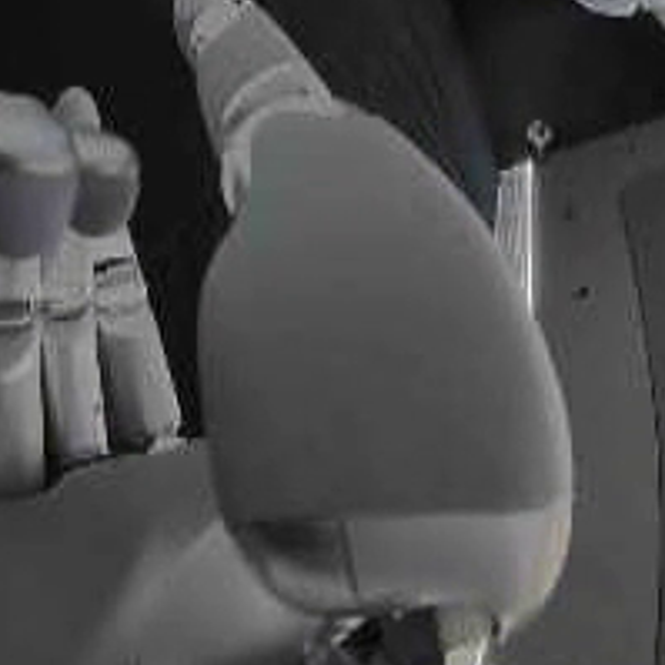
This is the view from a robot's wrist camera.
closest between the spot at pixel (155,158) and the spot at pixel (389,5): the spot at pixel (155,158)
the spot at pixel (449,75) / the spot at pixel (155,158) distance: 1.9 meters
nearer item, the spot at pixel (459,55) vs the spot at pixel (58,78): the spot at pixel (58,78)
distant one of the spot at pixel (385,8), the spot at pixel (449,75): the spot at pixel (449,75)
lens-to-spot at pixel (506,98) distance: 2.8 meters
